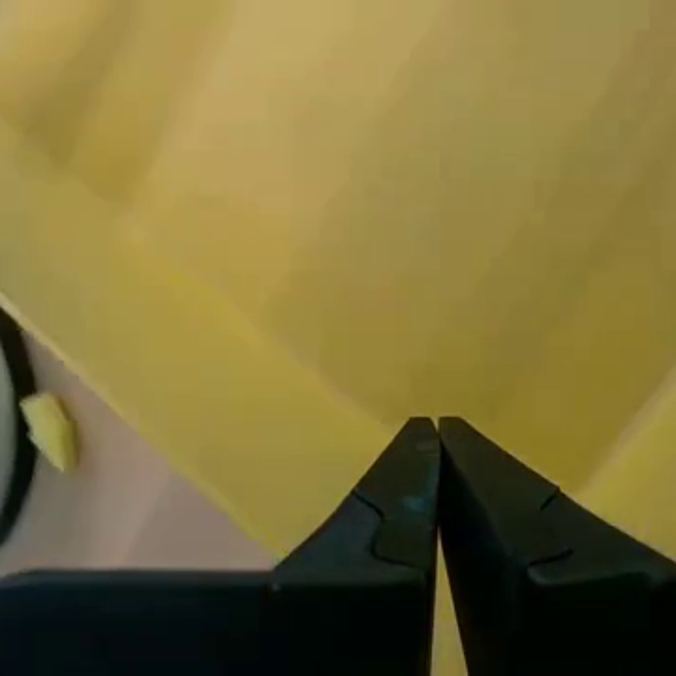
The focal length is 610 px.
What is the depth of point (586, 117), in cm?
14.5
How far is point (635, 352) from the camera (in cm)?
14.3
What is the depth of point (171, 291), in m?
0.17
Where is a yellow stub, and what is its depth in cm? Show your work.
Pixel: (51, 430)
Edges: (33, 395), (71, 470)
Size in pixels = sqrt((71 - 33)**2 + (470 - 395)**2) = 84 px
True size ~ 2.6 cm
Distance from the camera = focal length * true size / size in pixels = 610 * 2.6 / 84 = 18.9 cm
